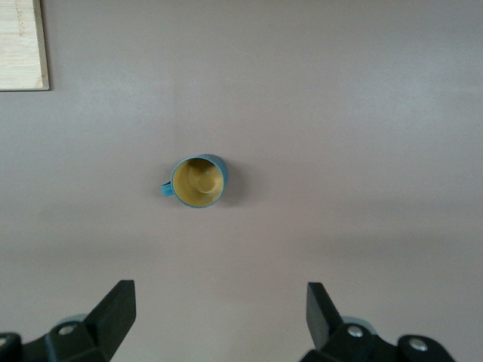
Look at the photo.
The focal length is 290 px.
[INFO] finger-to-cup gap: 0.39 meters
